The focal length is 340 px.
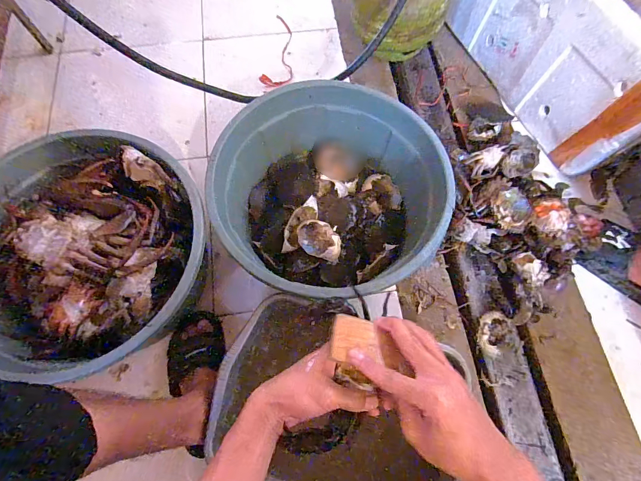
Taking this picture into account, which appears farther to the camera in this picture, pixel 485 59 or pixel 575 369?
pixel 485 59

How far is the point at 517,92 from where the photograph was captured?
0.839 meters

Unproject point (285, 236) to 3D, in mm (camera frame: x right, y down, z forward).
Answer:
(-67, -9, 649)

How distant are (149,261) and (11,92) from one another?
662mm

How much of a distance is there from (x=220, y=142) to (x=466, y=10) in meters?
0.765

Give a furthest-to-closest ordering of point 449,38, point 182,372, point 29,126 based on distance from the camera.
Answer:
point 449,38 > point 29,126 > point 182,372

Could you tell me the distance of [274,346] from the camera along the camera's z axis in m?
0.587

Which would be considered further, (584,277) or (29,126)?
(29,126)

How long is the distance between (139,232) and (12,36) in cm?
70.9

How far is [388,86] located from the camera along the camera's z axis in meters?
0.943

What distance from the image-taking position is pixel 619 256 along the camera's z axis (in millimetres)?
692

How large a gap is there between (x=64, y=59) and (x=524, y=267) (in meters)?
1.226

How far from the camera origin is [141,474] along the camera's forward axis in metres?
0.634

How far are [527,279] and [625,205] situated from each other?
1.060 feet

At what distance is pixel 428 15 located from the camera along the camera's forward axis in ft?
2.632

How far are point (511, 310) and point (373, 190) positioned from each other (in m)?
0.378

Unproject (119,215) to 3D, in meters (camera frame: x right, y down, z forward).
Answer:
(-0.324, -0.041, 0.541)

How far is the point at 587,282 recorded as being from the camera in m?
0.718

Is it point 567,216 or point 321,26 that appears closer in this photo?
point 567,216

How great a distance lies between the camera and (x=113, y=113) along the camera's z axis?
0.863 meters

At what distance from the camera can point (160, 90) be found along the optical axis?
87.8cm

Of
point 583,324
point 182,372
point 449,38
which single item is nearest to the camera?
point 182,372

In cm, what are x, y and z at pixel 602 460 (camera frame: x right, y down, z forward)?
(52.9, 41.4, 63.2)
